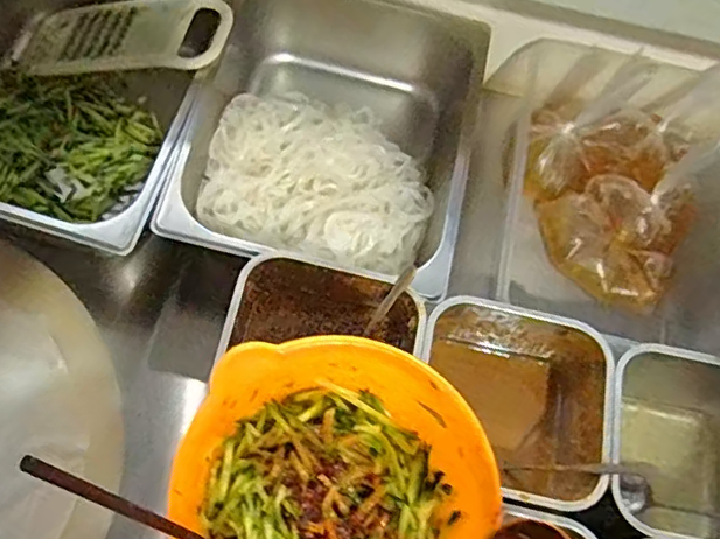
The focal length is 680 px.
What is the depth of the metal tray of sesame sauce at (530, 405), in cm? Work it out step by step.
Edge pixels: (519, 308), (519, 502)
Real size ≈ 16.7 cm
Size in pixels = 502 − 308 = 194 px
Depth = focal length × real size / size in pixels = 680 × 16.7 / 194 = 58.5 cm
